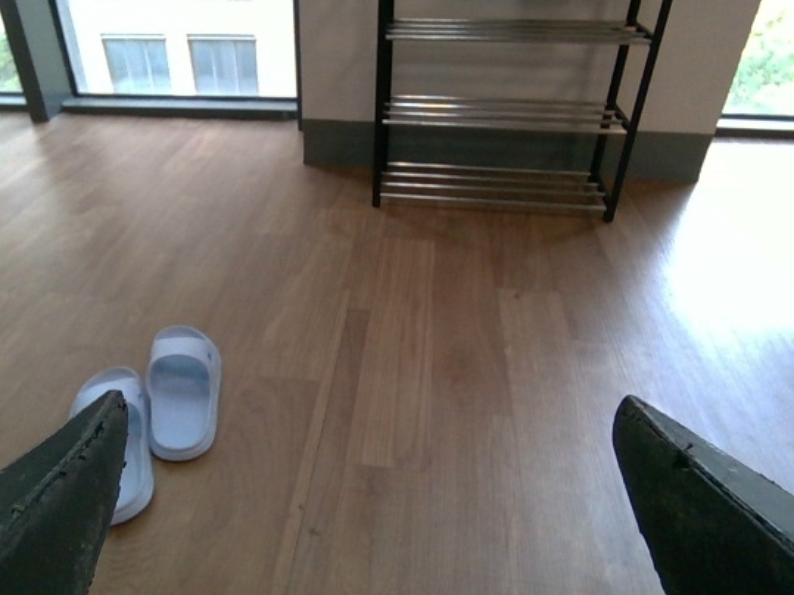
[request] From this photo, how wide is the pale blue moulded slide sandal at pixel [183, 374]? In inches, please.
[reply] approximately 3.7 in
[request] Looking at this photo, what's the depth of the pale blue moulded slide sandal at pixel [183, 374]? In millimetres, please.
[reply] approximately 817 mm
